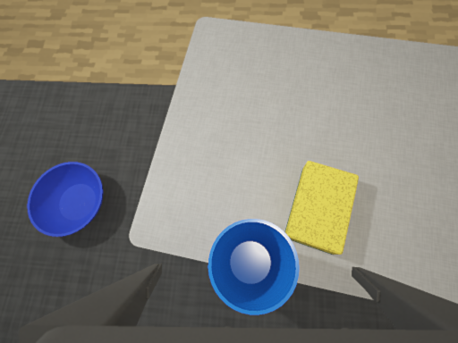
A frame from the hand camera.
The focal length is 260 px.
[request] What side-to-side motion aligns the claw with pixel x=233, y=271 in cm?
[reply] left by 0.7
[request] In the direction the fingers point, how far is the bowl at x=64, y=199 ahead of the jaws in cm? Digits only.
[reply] 24.5
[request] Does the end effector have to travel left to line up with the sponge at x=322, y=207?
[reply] Nope
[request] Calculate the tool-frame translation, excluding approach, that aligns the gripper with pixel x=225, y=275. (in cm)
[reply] left by 1.7, down by 7.8
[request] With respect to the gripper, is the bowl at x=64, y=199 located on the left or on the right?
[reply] left
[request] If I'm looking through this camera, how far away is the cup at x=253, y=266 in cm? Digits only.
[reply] 34.4
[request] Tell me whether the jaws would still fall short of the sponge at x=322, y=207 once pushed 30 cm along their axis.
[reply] Nope
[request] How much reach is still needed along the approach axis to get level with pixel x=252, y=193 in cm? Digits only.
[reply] 23.5
